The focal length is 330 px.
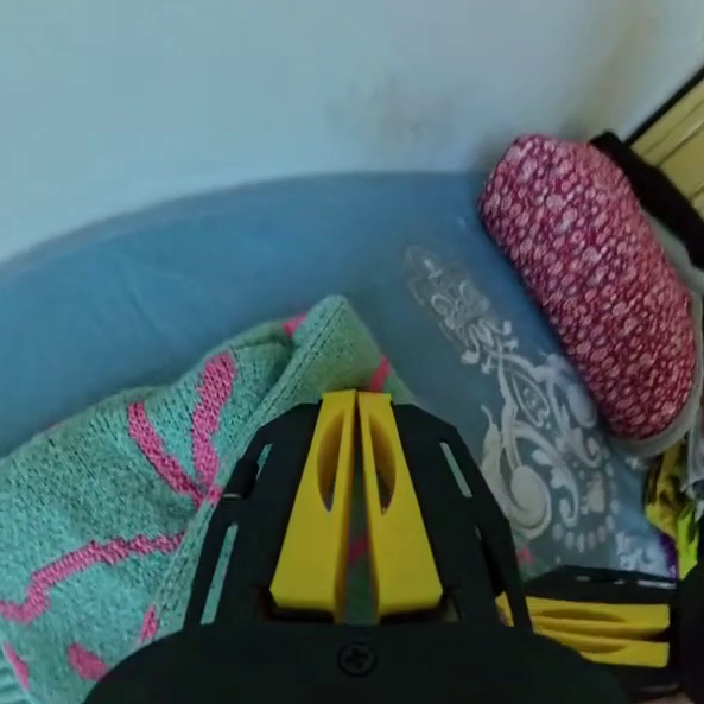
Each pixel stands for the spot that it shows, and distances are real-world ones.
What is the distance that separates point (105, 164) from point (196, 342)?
0.608 feet

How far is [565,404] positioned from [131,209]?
540 mm

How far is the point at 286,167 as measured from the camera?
35.7 centimetres

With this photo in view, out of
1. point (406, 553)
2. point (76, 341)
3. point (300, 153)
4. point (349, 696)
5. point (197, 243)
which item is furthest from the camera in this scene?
point (300, 153)

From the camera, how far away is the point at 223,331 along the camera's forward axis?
9.42 inches

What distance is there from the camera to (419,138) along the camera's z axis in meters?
0.443

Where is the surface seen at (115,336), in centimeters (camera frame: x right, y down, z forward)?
(-16.7, -1.7, 20.3)

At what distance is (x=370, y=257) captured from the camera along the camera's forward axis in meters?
0.349

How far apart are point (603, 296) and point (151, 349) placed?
1.615 ft

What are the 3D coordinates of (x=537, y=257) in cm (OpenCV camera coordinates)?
(25.2, -13.8, 41.3)

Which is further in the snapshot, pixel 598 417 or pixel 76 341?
pixel 598 417

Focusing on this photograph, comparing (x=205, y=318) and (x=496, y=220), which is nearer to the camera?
(x=205, y=318)

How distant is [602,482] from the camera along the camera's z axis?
34.9cm

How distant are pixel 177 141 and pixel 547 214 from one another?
428mm

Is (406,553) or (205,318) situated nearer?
(406,553)

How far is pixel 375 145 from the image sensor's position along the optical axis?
1.344ft

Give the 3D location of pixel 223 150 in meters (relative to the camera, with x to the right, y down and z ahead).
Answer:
(-0.125, -0.204, 0.289)

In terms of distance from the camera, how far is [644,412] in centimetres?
33.8

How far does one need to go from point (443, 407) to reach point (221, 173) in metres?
0.321

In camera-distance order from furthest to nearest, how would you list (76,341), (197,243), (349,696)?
1. (197,243)
2. (76,341)
3. (349,696)

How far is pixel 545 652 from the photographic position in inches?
1.44

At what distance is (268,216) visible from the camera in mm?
321

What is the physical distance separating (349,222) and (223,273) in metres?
0.164
